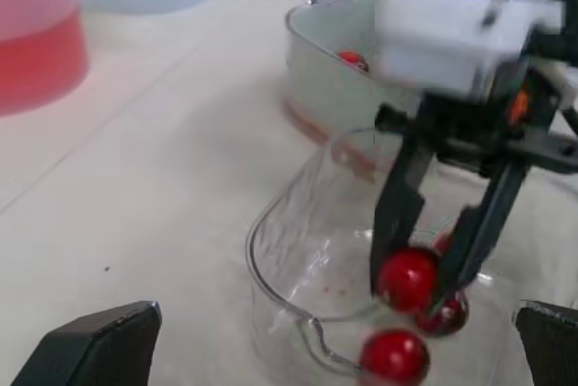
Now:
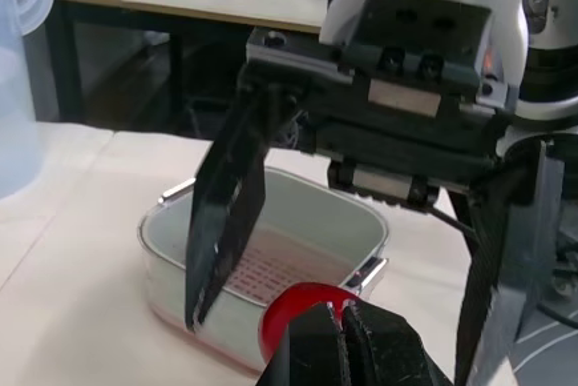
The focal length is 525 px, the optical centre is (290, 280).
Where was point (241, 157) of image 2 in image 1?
moved
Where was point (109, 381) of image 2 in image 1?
[238, 149]
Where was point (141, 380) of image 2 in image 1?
[264, 153]
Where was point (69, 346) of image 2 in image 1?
[211, 121]
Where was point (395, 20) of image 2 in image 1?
moved
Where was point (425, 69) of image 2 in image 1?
moved
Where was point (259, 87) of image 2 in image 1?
moved
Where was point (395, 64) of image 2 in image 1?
moved
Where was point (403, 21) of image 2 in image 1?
moved
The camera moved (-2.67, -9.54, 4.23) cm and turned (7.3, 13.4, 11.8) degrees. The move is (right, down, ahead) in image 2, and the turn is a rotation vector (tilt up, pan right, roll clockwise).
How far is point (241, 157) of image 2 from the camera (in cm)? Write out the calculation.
Same point in image 1: it moved, so can't triangulate
Depth ~ 14.1 cm
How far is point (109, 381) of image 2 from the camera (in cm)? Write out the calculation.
Same point in image 1: (238, 149)
Lens distortion: small
Corrected for the turn = (238, 149) rotated by (-7.3, -13.4, -11.8) degrees = (92, 239)
Shift in y = 239 - 381 = -142 px
Pixels from centre = 239 - 280 = -41 px
Depth = (focal length * move down - pixels from centre * move ahead) / shift = (525 * (-9.54) - (-41) * 4.23) / (-142) = (-5008.5 - (-173.43)) / (-142) = -4835.07 / (-142) = 34.0 cm
